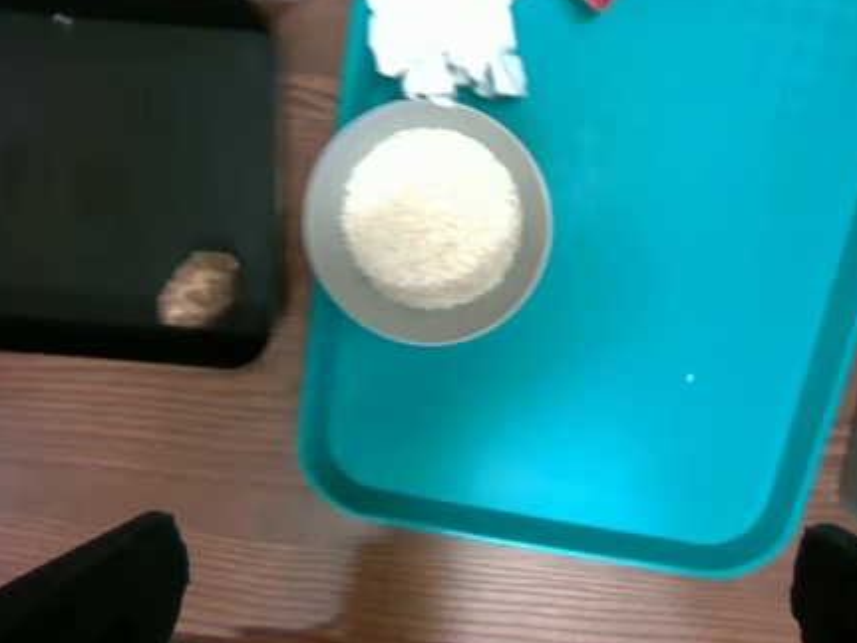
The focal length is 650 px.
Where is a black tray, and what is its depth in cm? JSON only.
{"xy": [62, 98], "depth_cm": 34.9}
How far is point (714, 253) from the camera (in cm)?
36.3
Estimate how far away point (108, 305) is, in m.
0.373
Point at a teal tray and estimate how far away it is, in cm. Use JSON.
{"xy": [605, 434], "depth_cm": 38.7}
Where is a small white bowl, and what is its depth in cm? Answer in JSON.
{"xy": [406, 325], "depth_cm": 33.9}
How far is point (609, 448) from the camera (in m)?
0.389
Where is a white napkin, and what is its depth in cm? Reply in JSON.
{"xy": [442, 28], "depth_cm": 31.6}
